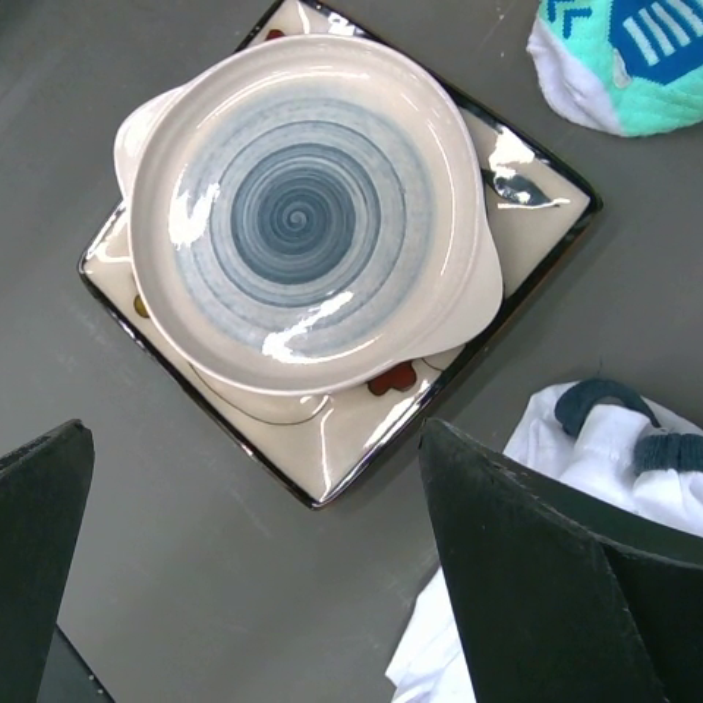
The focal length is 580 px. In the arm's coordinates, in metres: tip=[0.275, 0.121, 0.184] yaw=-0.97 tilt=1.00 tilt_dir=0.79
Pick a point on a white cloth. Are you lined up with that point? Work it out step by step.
White cloth: pixel (697, 504)
Spot straight below the gripper: (343, 425)
Error right in the image: about 0.139 m
Error up in the image: about -0.027 m
Image right, in the arm's axes = (cos(yaw), sin(yaw)) = (cos(-0.97), sin(-0.97)) = (0.565, -0.825)
Image up, in the arm's axes = (-sin(yaw), cos(yaw)) = (0.825, 0.565)
Move = error right * image right + error up * image up = 0.139 * (0.565, -0.825) + (-0.027) * (0.825, 0.565) = (0.056, -0.130) m
Target = tip + move = (0.275, 0.121) + (0.056, -0.130) = (0.331, -0.009) m
Distance to move = sqrt(0.056^2 + (-0.130)^2) = 0.142 m
Lined up (within 0.02 m)? 0.142 >= 0.02, so no
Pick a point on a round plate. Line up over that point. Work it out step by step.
Round plate: pixel (306, 196)
Spot straight below the gripper: (343, 425)
Error right in the image: about -0.017 m
Error up in the image: about 0.121 m
Image right, in the arm's axes = (cos(yaw), sin(yaw)) = (cos(-0.97), sin(-0.97)) = (0.565, -0.825)
Image up, in the arm's axes = (-sin(yaw), cos(yaw)) = (0.825, 0.565)
Move = error right * image right + error up * image up = -0.017 * (0.565, -0.825) + 0.121 * (0.825, 0.565) = (0.090, 0.082) m
Target = tip + move = (0.275, 0.121) + (0.090, 0.082) = (0.365, 0.203) m
Distance to move = sqrt(0.090^2 + 0.082^2) = 0.122 m
Lined up to begin with (within 0.02 m)? 0.122 >= 0.02, so no
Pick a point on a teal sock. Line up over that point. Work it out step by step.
Teal sock: pixel (626, 66)
Spot straight below the gripper: (343, 425)
Error right in the image: about 0.132 m
Error up in the image: about 0.161 m
Image right, in the arm's axes = (cos(yaw), sin(yaw)) = (cos(-0.97), sin(-0.97)) = (0.565, -0.825)
Image up, in the arm's axes = (-sin(yaw), cos(yaw)) = (0.825, 0.565)
Move = error right * image right + error up * image up = 0.132 * (0.565, -0.825) + 0.161 * (0.825, 0.565) = (0.207, -0.018) m
Target = tip + move = (0.275, 0.121) + (0.207, -0.018) = (0.482, 0.103) m
Distance to move = sqrt(0.207^2 + (-0.018)^2) = 0.208 m
Lined up to begin with (within 0.02 m)? 0.208 >= 0.02, so no
